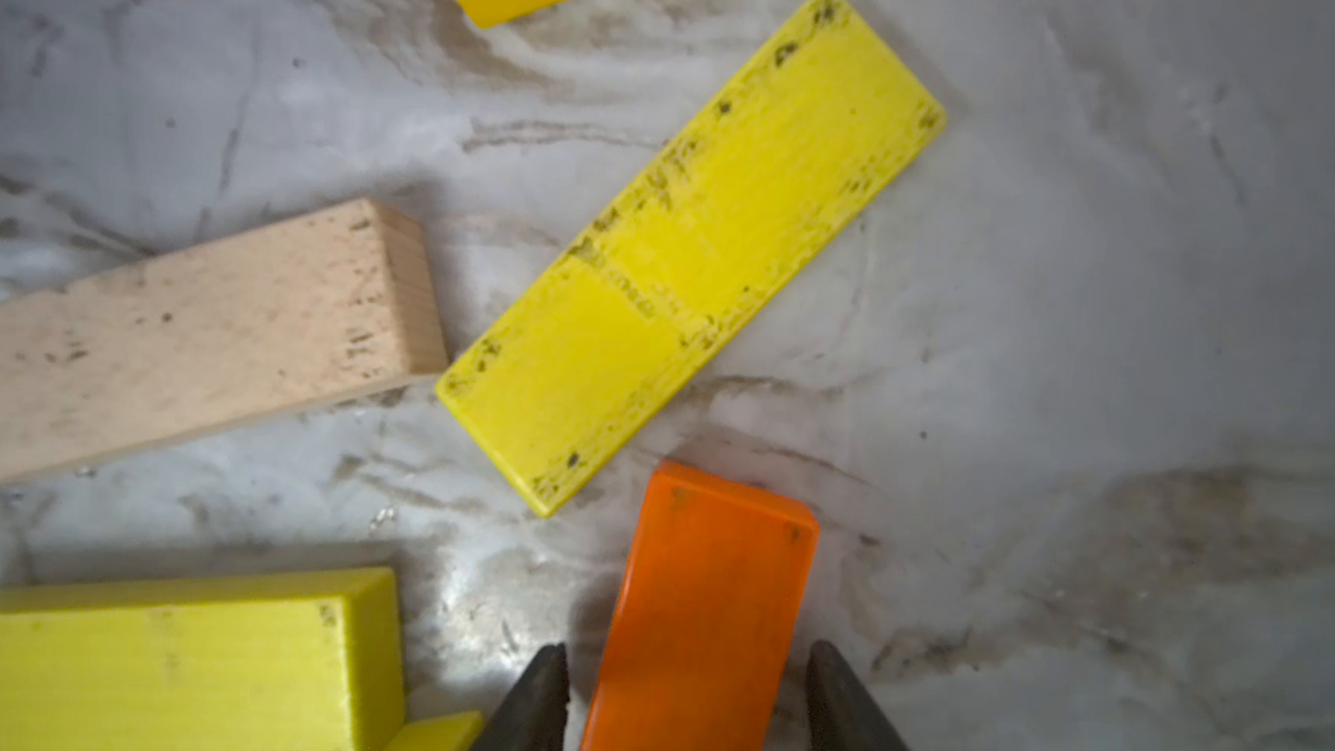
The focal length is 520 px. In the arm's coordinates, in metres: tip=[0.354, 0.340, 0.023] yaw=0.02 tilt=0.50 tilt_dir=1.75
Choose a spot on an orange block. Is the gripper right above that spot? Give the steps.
Orange block: at (712, 560)
Spot straight below the gripper: (692, 674)
Offset right in the picture ≈ 0.004 m
Offset up in the picture ≈ 0.023 m
Picture right, in the arm's axes = (cos(yaw), sin(yaw)) = (cos(0.02), sin(0.02)) = (1.000, 0.020)
Picture up, in the arm's axes = (-sin(yaw), cos(yaw)) = (-0.020, 1.000)
Move = offset right · picture right + offset up · picture up = 0.004 · (1.000, 0.020) + 0.023 · (-0.020, 1.000) = (0.004, 0.023) m
Target = tip + move = (0.354, 0.340) + (0.004, 0.023) = (0.358, 0.363) m
Distance to move = √(0.004² + 0.023²) = 0.023 m
Lined up (within 0.02 m)? 0.023 ≥ 0.02, so no
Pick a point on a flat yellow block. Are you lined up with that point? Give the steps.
Flat yellow block: at (688, 252)
Spot straight below the gripper: (692, 674)
Offset right in the picture ≈ 0.000 m
Offset up in the picture ≈ 0.069 m
Picture right, in the arm's axes = (cos(yaw), sin(yaw)) = (cos(0.02), sin(0.02)) = (1.000, 0.020)
Picture up, in the arm's axes = (-sin(yaw), cos(yaw)) = (-0.020, 1.000)
Move = offset right · picture right + offset up · picture up = 0.000 · (1.000, 0.020) + 0.069 · (-0.020, 1.000) = (-0.001, 0.069) m
Target = tip + move = (0.354, 0.340) + (-0.001, 0.069) = (0.353, 0.409) m
Distance to move = √((-0.001)² + 0.069²) = 0.069 m
Lined up (within 0.02 m)? 0.069 ≥ 0.02, so no
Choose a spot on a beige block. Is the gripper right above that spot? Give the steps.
Beige block: at (196, 334)
Spot straight below the gripper: (692, 674)
Offset right in the picture ≈ -0.085 m
Offset up in the picture ≈ 0.057 m
Picture right, in the arm's axes = (cos(yaw), sin(yaw)) = (cos(0.02), sin(0.02)) = (1.000, 0.020)
Picture up, in the arm's axes = (-sin(yaw), cos(yaw)) = (-0.020, 1.000)
Move = offset right · picture right + offset up · picture up = -0.085 · (1.000, 0.020) + 0.057 · (-0.020, 1.000) = (-0.086, 0.055) m
Target = tip + move = (0.354, 0.340) + (-0.086, 0.055) = (0.268, 0.395) m
Distance to move = √((-0.086)² + 0.055²) = 0.102 m
Lined up (within 0.02 m)? 0.102 ≥ 0.02, so no
